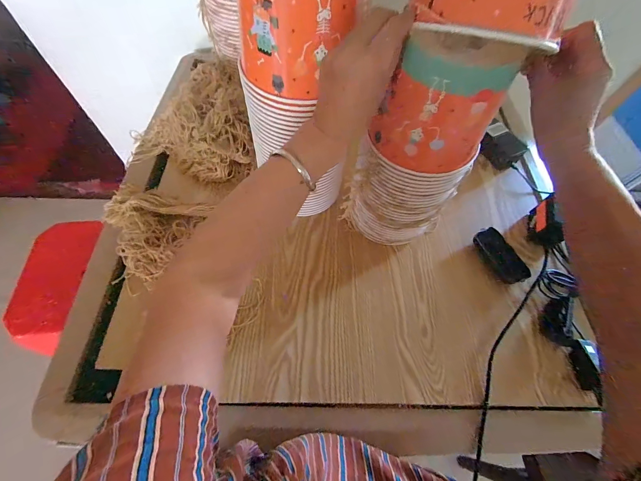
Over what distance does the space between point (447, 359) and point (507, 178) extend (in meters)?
0.434

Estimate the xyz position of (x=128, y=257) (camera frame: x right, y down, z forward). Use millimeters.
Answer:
(-326, 28, 485)

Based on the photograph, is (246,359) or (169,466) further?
(246,359)

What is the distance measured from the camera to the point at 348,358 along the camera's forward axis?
17.97 inches

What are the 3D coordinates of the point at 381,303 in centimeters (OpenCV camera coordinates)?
(10.6, 10.9, 49.9)

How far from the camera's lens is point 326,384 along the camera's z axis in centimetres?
43.7

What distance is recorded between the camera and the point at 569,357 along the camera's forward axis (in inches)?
17.68

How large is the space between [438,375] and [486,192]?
401 millimetres

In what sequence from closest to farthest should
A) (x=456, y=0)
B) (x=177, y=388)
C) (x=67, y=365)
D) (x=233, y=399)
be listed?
(x=177, y=388)
(x=456, y=0)
(x=233, y=399)
(x=67, y=365)

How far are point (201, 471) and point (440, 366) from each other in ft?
1.282

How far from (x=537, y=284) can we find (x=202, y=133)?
2.212 feet

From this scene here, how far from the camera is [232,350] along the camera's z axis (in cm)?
44.7

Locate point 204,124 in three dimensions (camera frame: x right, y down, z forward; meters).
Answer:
(-0.213, -0.212, 0.524)

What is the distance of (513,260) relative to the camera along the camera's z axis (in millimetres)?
527

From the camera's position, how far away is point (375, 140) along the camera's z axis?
38.4cm

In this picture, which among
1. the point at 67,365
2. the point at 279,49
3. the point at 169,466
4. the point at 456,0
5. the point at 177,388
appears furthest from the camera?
the point at 67,365

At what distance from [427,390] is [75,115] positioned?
1.418 meters

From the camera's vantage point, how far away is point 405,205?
0.440m

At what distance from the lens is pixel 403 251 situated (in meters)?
0.549

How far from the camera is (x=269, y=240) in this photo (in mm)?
552

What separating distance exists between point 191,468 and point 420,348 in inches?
15.32

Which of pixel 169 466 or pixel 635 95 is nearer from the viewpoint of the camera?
pixel 169 466

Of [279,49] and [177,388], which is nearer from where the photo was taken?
[177,388]
